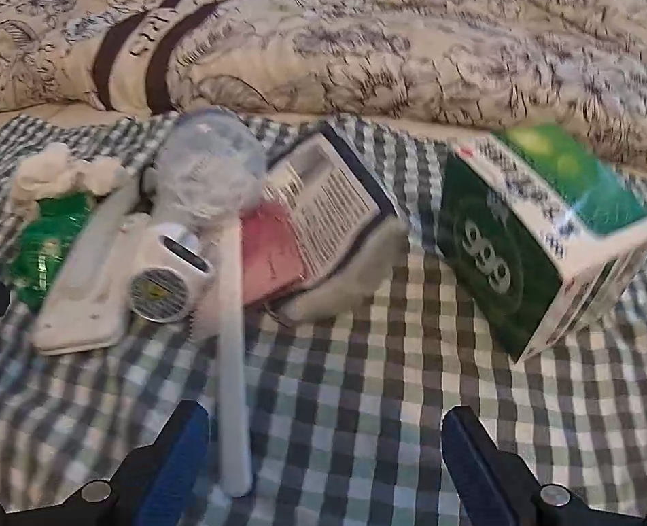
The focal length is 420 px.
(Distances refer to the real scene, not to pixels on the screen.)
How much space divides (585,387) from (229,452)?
0.181m

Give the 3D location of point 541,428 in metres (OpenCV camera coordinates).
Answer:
(0.104, 0.076, 0.168)

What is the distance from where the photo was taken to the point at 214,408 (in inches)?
7.06

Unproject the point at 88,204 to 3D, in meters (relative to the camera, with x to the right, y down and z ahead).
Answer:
(-0.157, -0.042, 0.250)

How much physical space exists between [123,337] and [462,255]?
0.615 ft

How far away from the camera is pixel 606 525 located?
58 mm

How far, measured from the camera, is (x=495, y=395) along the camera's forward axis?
0.183m

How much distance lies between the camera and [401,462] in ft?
0.525

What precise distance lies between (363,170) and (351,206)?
0.086 feet

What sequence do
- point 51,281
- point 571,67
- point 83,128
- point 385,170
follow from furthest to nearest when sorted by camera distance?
point 83,128, point 571,67, point 385,170, point 51,281

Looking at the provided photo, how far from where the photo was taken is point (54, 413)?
0.170m

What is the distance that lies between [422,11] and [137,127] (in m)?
0.383

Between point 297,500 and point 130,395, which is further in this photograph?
point 130,395

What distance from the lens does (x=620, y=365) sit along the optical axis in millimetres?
189

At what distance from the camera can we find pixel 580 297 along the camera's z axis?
0.160 meters

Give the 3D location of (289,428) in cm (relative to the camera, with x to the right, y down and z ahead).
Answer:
(-1.5, 7.1, 17.2)

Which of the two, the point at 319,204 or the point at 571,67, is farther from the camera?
the point at 571,67

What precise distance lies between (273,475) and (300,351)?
65 millimetres

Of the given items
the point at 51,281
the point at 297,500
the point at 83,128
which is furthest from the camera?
the point at 83,128

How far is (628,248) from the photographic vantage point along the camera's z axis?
0.147 m

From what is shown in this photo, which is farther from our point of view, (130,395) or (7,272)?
(7,272)

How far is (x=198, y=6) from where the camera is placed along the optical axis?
1.617 feet

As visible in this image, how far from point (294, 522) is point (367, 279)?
0.120 metres
